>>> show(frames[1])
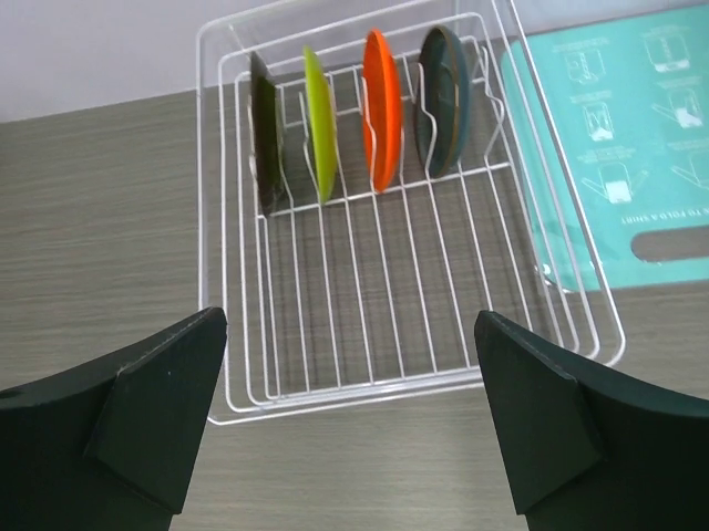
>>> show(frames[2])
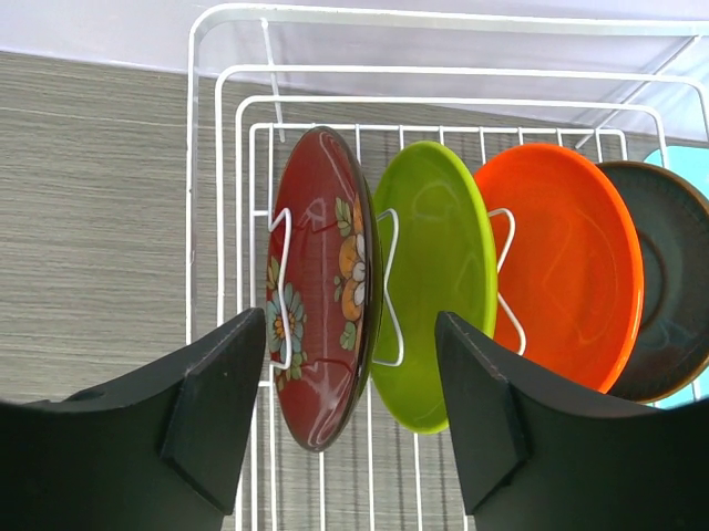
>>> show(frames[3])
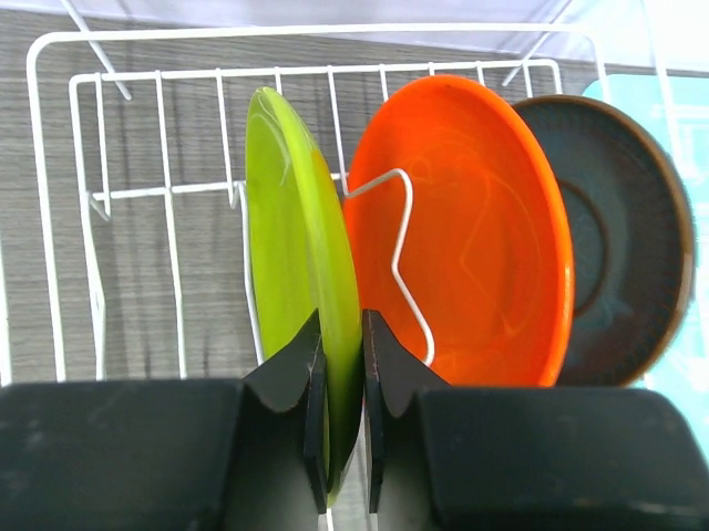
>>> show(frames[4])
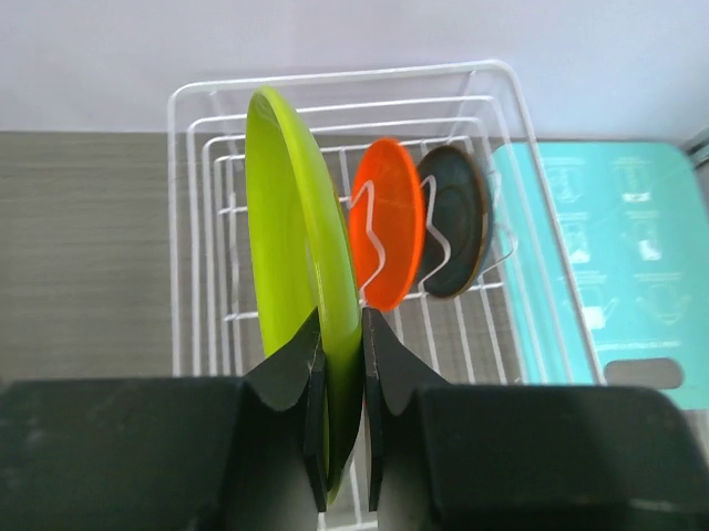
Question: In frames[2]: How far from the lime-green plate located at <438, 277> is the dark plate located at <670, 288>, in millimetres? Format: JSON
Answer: {"answer_mm": 129}

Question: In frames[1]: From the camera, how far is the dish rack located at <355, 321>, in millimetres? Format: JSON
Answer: {"answer_mm": 441}

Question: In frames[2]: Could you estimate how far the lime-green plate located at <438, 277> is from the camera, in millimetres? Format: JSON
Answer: {"answer_mm": 200}

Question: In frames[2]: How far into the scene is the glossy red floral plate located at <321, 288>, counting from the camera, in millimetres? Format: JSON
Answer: {"answer_mm": 182}

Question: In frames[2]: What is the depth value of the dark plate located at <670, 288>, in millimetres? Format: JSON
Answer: {"answer_mm": 224}

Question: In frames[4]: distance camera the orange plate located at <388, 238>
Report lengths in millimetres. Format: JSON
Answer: {"answer_mm": 361}

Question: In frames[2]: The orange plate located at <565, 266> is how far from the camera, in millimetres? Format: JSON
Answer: {"answer_mm": 207}

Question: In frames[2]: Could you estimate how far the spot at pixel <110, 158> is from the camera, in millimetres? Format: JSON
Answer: {"answer_mm": 299}

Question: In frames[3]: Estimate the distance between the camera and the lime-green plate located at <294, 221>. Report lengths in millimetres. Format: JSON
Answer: {"answer_mm": 189}

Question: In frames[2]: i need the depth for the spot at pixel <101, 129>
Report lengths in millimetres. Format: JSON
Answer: {"answer_mm": 300}

